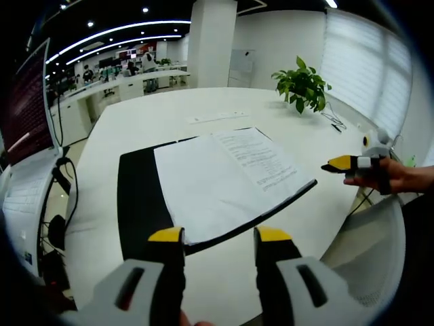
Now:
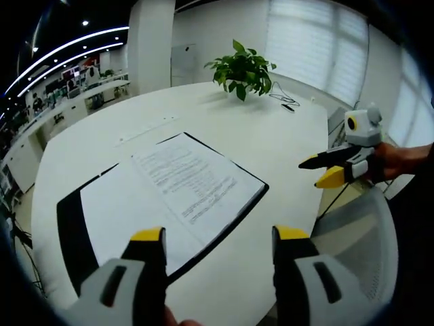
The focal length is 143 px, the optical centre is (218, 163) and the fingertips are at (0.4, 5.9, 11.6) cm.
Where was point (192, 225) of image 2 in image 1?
[264, 191]
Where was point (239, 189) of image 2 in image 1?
[298, 176]
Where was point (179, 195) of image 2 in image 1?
[255, 169]
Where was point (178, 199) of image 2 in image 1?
[254, 172]
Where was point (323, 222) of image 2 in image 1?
[353, 218]
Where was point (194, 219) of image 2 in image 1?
[266, 188]
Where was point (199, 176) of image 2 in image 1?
[269, 161]
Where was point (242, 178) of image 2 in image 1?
[300, 169]
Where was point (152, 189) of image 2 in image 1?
[232, 161]
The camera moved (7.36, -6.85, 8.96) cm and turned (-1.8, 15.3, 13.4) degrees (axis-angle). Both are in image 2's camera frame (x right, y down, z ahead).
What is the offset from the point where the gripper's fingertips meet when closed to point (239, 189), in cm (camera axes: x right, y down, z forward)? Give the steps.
Match in image 1: (298, 176)
Lens distortion: significant, but it mostly cancels in the depth
Corrected for the turn = (298, 176) rotated by (1.8, -15.3, -13.4) degrees = (254, 158)
Parallax in y = 158 − 189 = -31 px
Pixels from centre = 158 − 163 = -5 px
Depth = (focal length × move down − pixels from centre × move ahead) ÷ parallax = (143 × (-6.85) − (-5) × 8.96) ÷ (-31) = (-979.55 − (-44.8)) ÷ (-31) = -934.75 ÷ (-31) = 30.2 cm
Right of the camera = (x − centre x) × depth ÷ focal length = (239 − 218) × 30.2 ÷ 143 = 4.4 cm
Down from the camera = (y − centre y) × depth ÷ focal length = (189 − 163) × 30.2 ÷ 143 = 5.5 cm
Offset = (right, down, depth) − fingertips = (4.4, 5.5, 30.2) − (0.4, 5.9, 11.6) = (4.0, -0.4, 18.6) cm
Between the fingers? no
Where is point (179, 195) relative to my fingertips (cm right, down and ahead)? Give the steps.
Match in image 1: (255, 169)
Lens distortion: too large to triangulate
Depth ≈ 27.0 cm
Right of the camera ≈ -7.7 cm
Down from the camera ≈ 6.3 cm
Offset = (right, down, depth) − fingertips = (-7.7, 6.3, 27.0) − (0.4, 5.9, 11.6) = (-8.1, 0.4, 15.4) cm
Between the fingers? no
